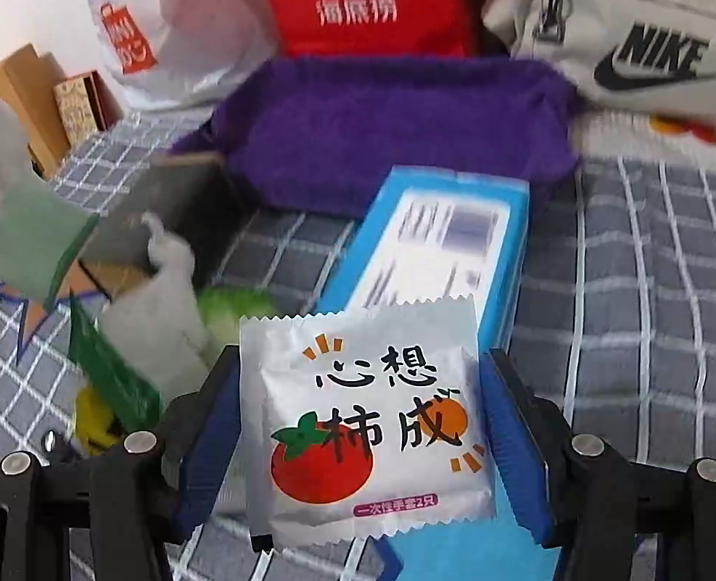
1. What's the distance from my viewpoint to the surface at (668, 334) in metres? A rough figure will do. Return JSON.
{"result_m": 0.21}
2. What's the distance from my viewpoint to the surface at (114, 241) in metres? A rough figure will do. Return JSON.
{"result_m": 0.28}
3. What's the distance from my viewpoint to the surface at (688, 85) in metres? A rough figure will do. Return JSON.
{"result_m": 0.30}
